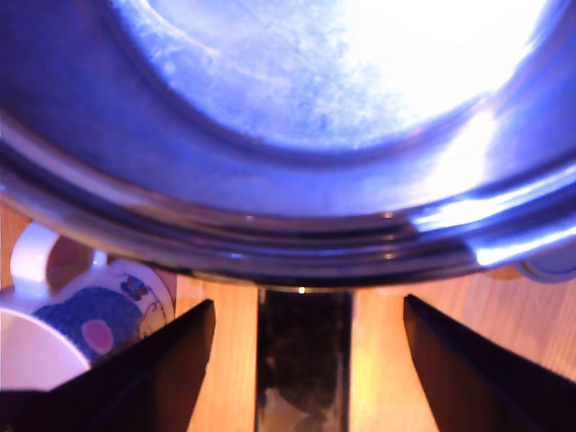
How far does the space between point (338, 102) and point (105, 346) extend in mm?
147

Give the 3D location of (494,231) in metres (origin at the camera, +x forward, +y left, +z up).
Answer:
(0.083, -0.040, -0.001)

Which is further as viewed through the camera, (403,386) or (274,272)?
(403,386)

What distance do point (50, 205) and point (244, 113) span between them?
12.1 cm

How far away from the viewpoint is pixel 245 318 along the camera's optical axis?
226 mm

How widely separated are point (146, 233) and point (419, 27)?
15.3cm

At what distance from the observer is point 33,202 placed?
0.294 feet

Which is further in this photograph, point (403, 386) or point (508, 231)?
point (403, 386)

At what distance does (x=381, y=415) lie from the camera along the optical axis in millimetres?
235

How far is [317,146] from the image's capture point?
19.7 centimetres

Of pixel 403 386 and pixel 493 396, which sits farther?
pixel 403 386

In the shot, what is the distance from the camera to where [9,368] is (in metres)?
0.183

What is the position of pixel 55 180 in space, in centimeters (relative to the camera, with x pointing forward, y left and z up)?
(9.5, 5.6, 1.0)

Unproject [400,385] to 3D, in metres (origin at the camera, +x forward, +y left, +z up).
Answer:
(0.229, -0.057, -0.091)

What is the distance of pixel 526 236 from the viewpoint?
0.080 metres

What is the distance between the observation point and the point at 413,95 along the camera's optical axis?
188mm

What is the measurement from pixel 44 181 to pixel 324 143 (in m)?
0.128

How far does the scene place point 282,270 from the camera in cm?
8.8

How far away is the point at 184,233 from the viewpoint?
0.094 m

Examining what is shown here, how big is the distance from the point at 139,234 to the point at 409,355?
0.584ft

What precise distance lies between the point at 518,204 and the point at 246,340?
17.7 cm
